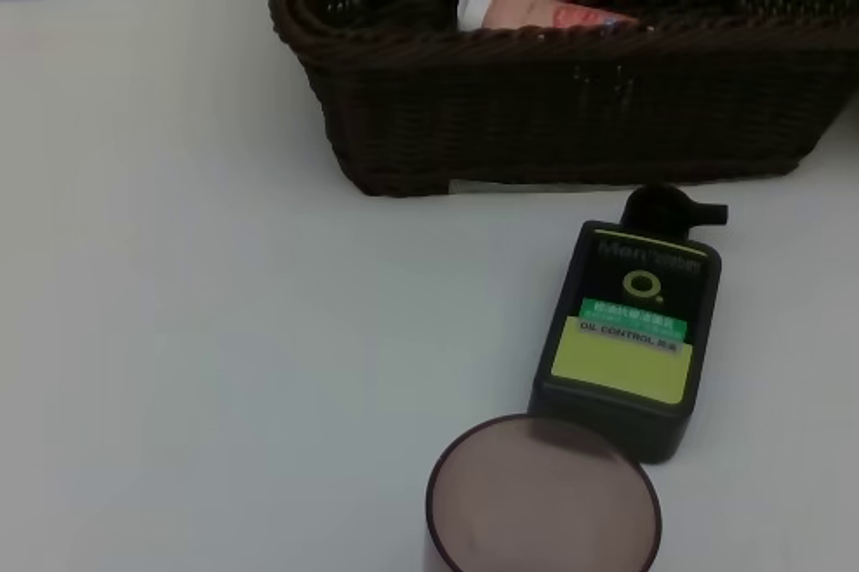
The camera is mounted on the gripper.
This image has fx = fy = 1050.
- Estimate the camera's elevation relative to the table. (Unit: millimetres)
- about 368 millimeters
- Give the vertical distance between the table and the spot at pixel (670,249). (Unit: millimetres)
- about 39 millimeters
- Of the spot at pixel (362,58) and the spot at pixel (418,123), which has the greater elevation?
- the spot at pixel (362,58)
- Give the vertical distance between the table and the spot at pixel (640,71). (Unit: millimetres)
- about 79 millimeters
